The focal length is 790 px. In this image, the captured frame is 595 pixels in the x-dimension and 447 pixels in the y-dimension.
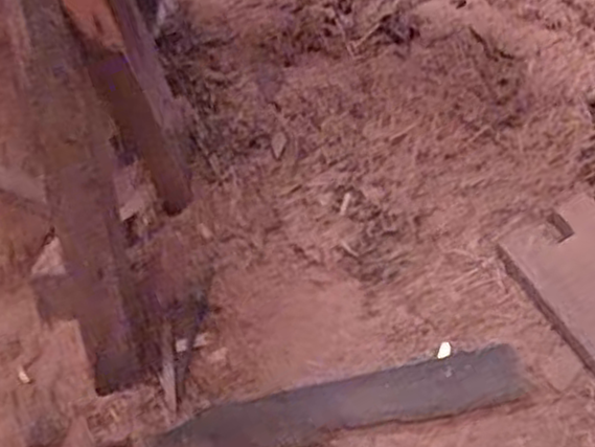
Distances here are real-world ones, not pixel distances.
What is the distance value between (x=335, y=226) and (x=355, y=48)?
0.26 metres

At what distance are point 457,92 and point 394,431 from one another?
459 mm

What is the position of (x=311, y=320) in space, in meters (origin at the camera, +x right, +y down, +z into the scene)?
(0.020, 0.132, 1.081)

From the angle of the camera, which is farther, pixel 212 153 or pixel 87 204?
pixel 212 153

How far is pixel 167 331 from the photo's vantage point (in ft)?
3.55

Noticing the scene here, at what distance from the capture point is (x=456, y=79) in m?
1.07

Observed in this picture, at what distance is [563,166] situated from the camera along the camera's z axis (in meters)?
1.06

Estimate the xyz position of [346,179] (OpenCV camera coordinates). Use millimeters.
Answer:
(70, -62, 1095)

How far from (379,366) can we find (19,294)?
2.027ft

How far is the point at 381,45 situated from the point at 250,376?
498 mm

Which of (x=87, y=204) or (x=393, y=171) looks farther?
(x=393, y=171)

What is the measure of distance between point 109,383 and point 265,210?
0.31m

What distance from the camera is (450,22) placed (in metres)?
1.10

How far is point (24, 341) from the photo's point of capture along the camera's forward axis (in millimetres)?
1220

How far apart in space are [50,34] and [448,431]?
2.157ft

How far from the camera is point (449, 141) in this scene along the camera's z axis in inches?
42.16

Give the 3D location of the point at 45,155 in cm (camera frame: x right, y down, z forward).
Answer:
(-30.4, -8.4, 97.6)

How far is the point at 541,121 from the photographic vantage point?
106.5cm

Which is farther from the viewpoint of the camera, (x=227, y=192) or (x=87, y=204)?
(x=227, y=192)

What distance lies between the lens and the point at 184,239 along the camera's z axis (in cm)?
111.3

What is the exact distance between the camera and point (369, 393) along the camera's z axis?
3.362 feet
